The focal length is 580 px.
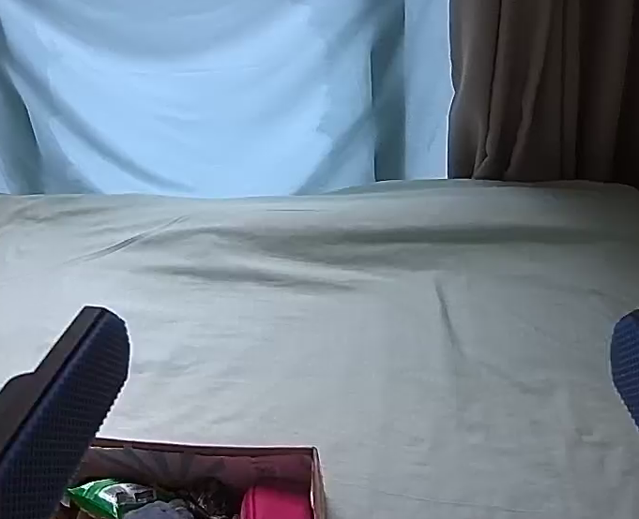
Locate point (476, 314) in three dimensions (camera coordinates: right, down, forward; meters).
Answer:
(0.204, 0.077, 0.742)

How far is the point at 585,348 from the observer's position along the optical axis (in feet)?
2.21

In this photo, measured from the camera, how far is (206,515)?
20.77 inches

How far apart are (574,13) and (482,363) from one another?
0.54 meters

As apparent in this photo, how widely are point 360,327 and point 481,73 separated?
424 mm

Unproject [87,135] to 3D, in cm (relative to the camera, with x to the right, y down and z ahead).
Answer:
(-50.6, -25.1, 115.6)

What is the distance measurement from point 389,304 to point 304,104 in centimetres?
49.5

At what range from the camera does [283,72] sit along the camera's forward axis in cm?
104.2

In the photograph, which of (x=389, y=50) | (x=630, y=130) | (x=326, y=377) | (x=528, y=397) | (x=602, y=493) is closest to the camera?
(x=602, y=493)

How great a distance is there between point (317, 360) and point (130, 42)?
0.71 m

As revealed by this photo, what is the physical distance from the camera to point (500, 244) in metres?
0.82

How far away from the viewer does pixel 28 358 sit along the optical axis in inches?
28.86

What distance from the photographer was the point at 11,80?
110.0cm

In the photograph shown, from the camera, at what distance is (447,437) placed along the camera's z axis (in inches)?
24.15

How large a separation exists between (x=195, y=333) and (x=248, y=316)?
7.6cm

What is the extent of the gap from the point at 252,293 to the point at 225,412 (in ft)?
0.65

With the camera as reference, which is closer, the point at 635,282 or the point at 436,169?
the point at 635,282

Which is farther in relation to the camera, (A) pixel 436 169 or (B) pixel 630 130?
(A) pixel 436 169

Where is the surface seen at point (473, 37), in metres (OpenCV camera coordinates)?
(0.228, -0.325, 0.785)

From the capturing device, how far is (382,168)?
3.901 ft

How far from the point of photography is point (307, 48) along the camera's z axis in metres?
1.01

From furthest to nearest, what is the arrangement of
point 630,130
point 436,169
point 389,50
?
1. point 436,169
2. point 389,50
3. point 630,130

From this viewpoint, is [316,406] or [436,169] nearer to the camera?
[316,406]
